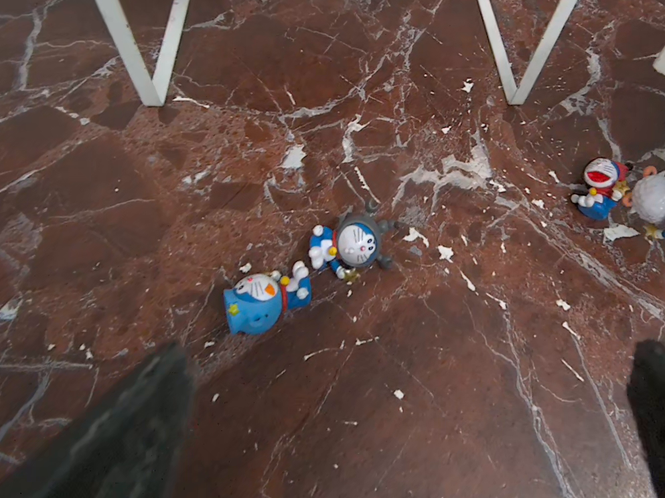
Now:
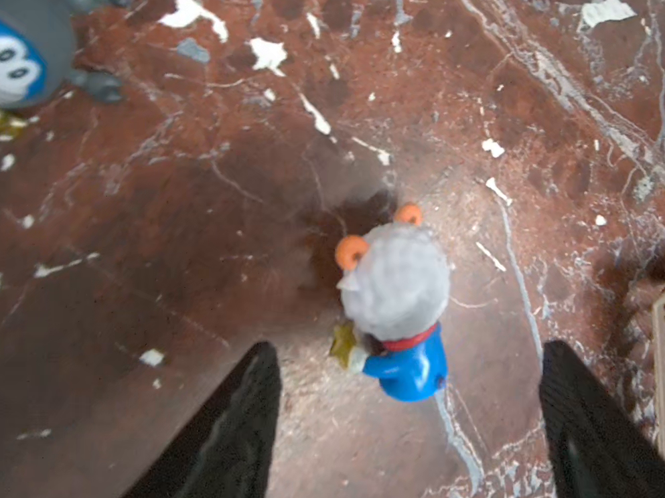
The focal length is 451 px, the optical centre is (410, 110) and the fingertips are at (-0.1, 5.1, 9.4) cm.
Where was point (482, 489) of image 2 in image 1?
out of view
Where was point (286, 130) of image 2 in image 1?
[455, 287]
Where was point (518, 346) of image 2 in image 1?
[601, 433]
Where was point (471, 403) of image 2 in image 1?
[574, 468]
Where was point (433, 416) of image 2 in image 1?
[550, 472]
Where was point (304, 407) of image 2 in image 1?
[471, 445]
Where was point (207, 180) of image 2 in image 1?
[422, 308]
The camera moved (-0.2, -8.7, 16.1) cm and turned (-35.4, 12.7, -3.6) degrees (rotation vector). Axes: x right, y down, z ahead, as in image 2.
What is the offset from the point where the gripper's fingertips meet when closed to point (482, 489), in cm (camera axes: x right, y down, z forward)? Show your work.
In image 1: out of view, so can't triangulate
Estimated depth ≈ 15.4 cm
Right of the camera ≈ 2.5 cm
Down from the camera ≈ 12.1 cm
Offset = (right, down, depth) - fingertips = (2.5, 12.1, 15.4) - (-0.1, 5.1, 9.4) = (2.6, 7.0, 6.0) cm
Would the fingertips close on that exact spot? no
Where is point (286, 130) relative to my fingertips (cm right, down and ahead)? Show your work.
In image 1: (455, 287)
Lens distortion: small, but non-square pixels can throw off triangulation
Estimated depth ≈ 13.6 cm
Right of the camera = (x - centre x) * depth / focal length = (286 - 410) * 13.6 / 451 = -3.7 cm
Down from the camera = (y - centre y) * depth / focal length = (130 - 110) * 13.6 / 451 = 0.6 cm
Offset = (right, down, depth) - fingertips = (-3.7, 0.6, 13.6) - (-0.1, 5.1, 9.4) = (-3.6, -4.5, 4.2) cm
Would the fingertips close on that exact spot? no
